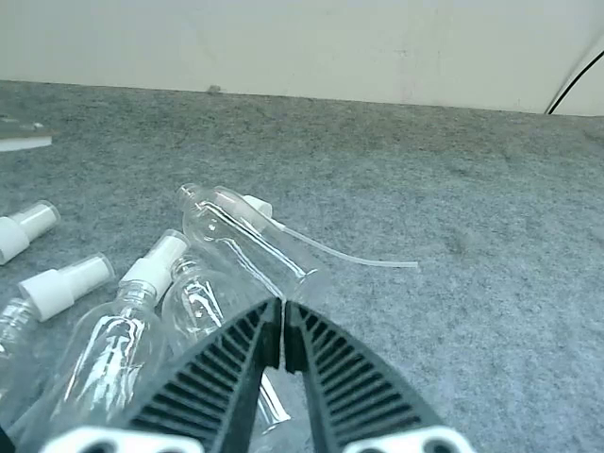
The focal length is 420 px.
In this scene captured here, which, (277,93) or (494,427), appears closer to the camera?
(494,427)

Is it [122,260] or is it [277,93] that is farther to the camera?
[277,93]

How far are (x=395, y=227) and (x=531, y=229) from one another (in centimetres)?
11.1

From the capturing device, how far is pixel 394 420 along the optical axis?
0.082 metres

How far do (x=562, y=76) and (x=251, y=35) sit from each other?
1.128ft

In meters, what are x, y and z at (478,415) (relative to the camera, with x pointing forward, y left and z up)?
(0.211, -0.082, -0.093)

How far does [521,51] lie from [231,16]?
0.299 meters

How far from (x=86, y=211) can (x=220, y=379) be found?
23.2 centimetres

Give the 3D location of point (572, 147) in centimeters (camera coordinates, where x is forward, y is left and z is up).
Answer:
(44.1, -26.8, 8.2)

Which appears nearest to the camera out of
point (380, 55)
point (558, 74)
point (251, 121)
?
point (251, 121)

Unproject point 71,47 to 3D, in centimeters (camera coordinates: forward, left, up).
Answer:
(38.3, 21.7, 16.1)

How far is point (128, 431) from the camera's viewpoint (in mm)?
76

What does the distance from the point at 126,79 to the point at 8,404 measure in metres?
0.316

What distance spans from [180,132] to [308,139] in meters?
0.111

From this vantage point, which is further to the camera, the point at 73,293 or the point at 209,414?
the point at 73,293

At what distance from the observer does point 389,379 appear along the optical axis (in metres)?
0.092

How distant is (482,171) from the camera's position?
1.259 feet

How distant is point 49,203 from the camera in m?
0.282

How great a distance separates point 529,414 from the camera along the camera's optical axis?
215 mm

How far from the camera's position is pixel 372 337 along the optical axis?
9.32 inches

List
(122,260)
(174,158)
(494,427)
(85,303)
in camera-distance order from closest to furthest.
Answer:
(494,427) < (85,303) < (122,260) < (174,158)

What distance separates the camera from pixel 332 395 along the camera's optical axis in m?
0.090

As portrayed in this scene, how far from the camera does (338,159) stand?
36.8 cm
